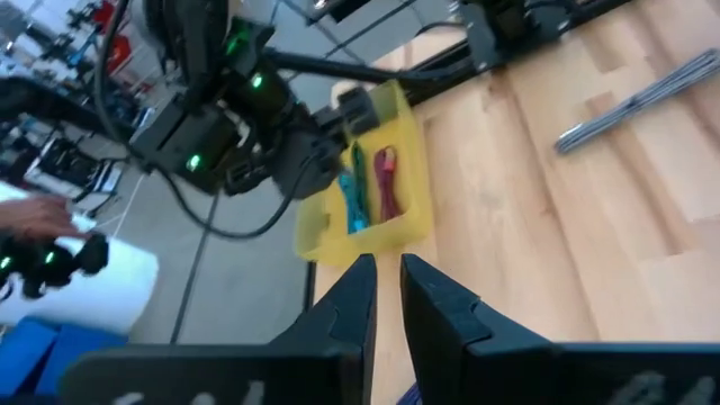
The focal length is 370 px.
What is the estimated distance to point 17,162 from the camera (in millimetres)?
3812

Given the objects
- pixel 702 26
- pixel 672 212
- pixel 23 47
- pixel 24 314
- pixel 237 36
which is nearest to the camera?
pixel 237 36

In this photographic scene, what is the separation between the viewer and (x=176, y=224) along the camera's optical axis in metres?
2.88

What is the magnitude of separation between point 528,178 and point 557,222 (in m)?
0.07

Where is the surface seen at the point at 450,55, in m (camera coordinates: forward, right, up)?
(0.581, 0.150, 0.240)

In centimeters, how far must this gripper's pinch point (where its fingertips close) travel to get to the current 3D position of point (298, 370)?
7.6

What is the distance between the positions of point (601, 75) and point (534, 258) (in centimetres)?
24.2

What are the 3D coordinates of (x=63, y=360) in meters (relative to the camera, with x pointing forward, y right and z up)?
(2.063, -1.675, -0.886)

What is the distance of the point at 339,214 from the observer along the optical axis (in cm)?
58.3

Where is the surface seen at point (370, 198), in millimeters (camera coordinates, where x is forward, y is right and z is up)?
(554, 21, 10)

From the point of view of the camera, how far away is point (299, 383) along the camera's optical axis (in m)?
0.04

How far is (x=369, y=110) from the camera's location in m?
0.38

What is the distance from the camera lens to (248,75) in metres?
0.30

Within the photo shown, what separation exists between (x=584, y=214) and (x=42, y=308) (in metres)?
2.76

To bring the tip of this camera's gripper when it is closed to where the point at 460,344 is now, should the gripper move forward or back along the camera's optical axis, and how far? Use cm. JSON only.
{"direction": "back", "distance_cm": 4.8}

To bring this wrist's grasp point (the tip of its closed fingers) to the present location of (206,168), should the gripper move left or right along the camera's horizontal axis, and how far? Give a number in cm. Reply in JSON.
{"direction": "left", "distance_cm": 13.6}

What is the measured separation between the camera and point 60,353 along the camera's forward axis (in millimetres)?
2069

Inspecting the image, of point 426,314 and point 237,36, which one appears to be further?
point 237,36

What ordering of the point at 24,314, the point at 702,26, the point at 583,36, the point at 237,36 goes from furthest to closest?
the point at 24,314 → the point at 583,36 → the point at 702,26 → the point at 237,36

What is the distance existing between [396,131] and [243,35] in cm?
33.9

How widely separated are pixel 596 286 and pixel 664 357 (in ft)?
1.18

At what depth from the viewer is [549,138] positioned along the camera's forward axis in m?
0.43

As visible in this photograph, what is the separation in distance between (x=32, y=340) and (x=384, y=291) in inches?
97.86

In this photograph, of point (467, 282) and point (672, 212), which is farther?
point (467, 282)

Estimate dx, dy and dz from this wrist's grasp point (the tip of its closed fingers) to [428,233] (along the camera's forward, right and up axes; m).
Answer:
(0.359, 0.081, -0.017)

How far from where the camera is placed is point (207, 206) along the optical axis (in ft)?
8.93

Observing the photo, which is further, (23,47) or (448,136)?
(23,47)
